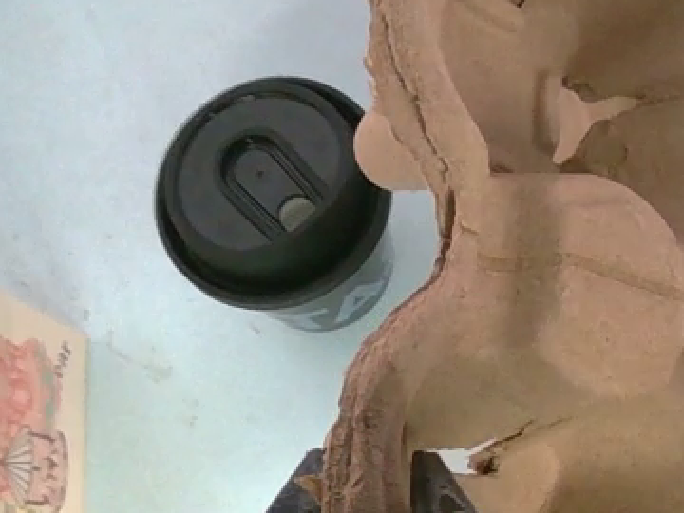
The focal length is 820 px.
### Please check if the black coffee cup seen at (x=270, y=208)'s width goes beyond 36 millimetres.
yes

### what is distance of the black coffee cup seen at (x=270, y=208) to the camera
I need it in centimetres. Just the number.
28.8

